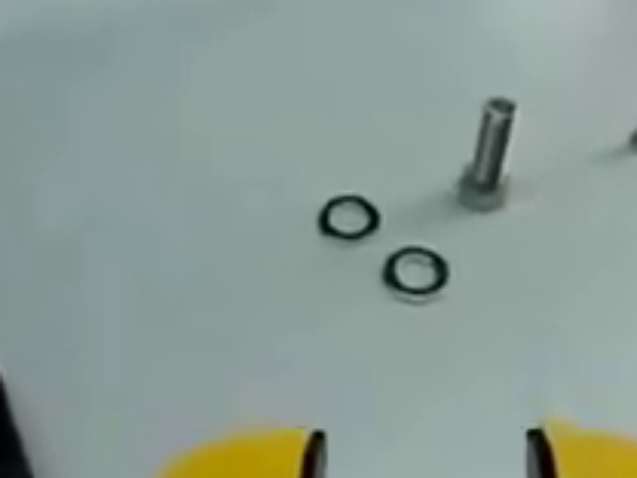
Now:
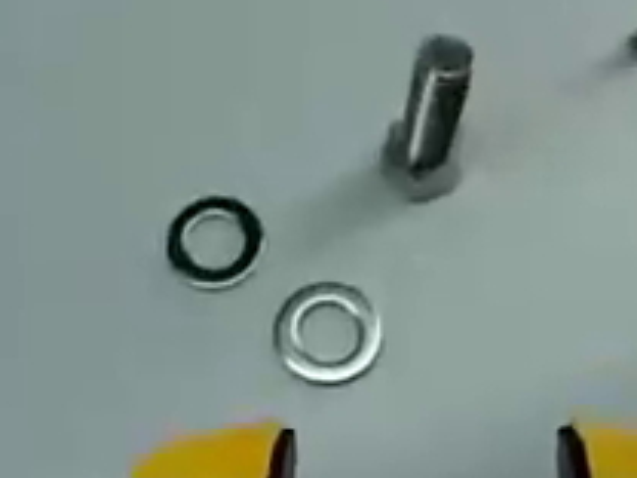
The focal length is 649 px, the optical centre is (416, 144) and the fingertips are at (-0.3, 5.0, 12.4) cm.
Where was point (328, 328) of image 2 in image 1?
[417, 272]
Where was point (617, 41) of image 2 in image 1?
[625, 136]
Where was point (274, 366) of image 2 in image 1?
[381, 289]
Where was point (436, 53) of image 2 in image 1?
[493, 106]
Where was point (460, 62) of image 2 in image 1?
[506, 110]
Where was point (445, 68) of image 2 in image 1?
[498, 112]
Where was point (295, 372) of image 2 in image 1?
[395, 294]
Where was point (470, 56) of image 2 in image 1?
[513, 108]
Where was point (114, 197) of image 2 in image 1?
[269, 190]
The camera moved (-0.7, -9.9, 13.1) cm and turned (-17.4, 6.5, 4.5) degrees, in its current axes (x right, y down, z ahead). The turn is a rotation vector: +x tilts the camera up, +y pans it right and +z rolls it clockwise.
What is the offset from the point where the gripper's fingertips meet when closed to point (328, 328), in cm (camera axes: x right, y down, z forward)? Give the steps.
Match in image 1: (417, 272)
Lens distortion: small
Without the rotation = (417, 272) rotated by (17.4, -6.5, -4.5) degrees = (345, 76)
Disparity in y = 76 - 328 = -252 px
Pixels from centre = 76 - 144 = -68 px
Depth = (focal length * move down - pixels from centre * move ahead) / disparity = (649 * (-9.9) - (-68) * 13.1) / (-252) = (-6425.1 - (-890.8)) / (-252) = -5534.3 / (-252) = 22.0 cm
Right of the camera: about -3.1 cm
Down from the camera: about 6.5 cm
From the fingertips = (right, down, depth) - fingertips = (-3.1, 6.5, 22.0) - (-0.3, 5.0, 12.4) = (-2.8, 1.5, 9.6) cm
If I closed now, would that point be between the fingertips? no
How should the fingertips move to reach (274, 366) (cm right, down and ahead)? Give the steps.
Match in image 1: (381, 289)
Lens distortion: large, but it has little effect on this depth
Without the rotation = (381, 289) rotated by (17.4, -6.5, -4.5) degrees = (311, 95)
Disparity in y = 95 - 366 = -271 px
Pixels from centre = 95 - 144 = -49 px
Depth = (focal length * move down - pixels from centre * move ahead) / disparity = (649 * (-9.9) - (-49) * 13.1) / (-271) = (-6425.1 - (-641.9)) / (-271) = -5783.2 / (-271) = 21.3 cm
Right of the camera: about -5.0 cm
Down from the camera: about 7.7 cm
From the fingertips = (right, down, depth) - fingertips = (-5.0, 7.7, 21.3) - (-0.3, 5.0, 12.4) = (-4.7, 2.7, 8.9) cm
If I closed now, would that point be between the fingertips? no
